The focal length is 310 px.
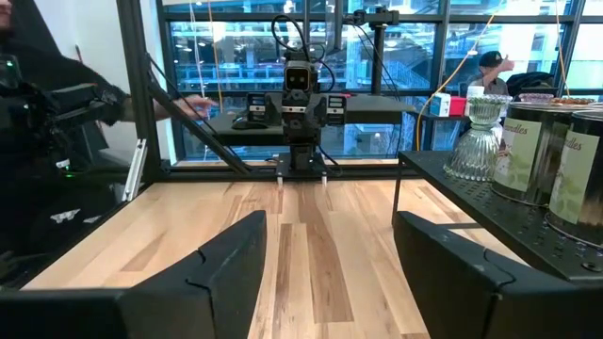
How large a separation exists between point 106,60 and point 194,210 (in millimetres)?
2060

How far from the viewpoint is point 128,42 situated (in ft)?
2.058

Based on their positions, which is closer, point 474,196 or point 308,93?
point 474,196

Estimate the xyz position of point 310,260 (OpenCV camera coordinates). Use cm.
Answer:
(0.7, 12.9, 43.7)

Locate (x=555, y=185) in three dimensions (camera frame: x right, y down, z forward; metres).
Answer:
(0.201, 0.011, 0.241)

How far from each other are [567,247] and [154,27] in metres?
3.225

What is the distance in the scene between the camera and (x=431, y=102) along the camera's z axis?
7.702 feet

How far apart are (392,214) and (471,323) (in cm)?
53.3

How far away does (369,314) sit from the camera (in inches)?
13.29

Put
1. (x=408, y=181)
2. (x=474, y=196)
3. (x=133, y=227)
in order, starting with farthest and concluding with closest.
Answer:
1. (x=408, y=181)
2. (x=133, y=227)
3. (x=474, y=196)

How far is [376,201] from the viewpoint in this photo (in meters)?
0.638

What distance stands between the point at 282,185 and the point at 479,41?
3.006m

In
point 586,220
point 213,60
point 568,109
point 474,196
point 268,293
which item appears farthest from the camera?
point 213,60

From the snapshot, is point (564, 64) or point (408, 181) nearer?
point (408, 181)

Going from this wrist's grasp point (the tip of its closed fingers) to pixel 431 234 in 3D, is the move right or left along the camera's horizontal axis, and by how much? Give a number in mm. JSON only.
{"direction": "right", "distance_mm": 24}

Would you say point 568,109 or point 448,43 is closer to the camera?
point 568,109

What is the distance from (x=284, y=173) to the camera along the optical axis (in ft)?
2.434

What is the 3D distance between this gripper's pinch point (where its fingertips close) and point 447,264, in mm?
43

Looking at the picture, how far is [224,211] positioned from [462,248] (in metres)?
0.558

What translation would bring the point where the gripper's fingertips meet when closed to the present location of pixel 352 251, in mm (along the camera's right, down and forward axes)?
(61, 104, 349)

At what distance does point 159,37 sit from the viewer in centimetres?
275.2

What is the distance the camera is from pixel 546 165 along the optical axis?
268 millimetres

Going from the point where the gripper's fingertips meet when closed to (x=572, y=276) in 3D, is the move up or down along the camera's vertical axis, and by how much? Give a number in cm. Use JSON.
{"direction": "down", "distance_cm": 4.7}

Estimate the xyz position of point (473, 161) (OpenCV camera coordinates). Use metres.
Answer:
(0.202, -0.011, 0.362)

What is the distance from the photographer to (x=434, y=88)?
2938mm

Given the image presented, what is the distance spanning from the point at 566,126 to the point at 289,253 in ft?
1.163

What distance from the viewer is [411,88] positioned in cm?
294.8
